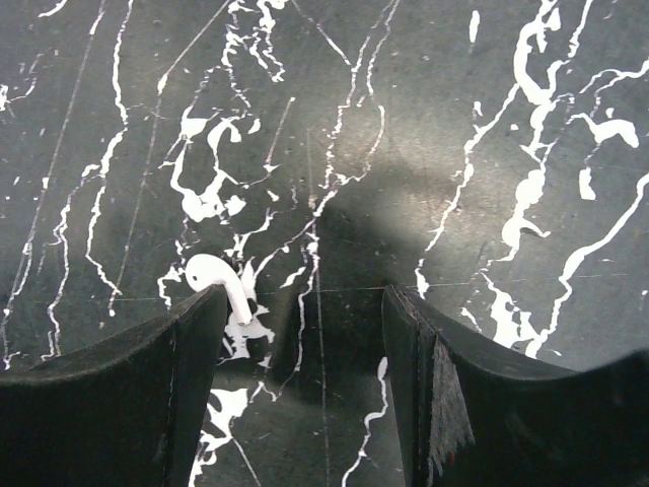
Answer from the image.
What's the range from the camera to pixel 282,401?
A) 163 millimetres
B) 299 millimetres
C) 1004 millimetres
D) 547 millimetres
A)
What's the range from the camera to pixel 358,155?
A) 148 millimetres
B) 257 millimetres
A)
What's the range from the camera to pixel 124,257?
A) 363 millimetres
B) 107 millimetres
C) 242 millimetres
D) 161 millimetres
D)
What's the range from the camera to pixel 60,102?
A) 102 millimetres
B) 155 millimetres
B)
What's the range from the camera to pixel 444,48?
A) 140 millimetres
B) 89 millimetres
A)
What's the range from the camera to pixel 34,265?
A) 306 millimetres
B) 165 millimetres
B)
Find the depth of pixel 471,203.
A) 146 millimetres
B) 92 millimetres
A)
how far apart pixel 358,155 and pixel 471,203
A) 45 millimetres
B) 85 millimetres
A)
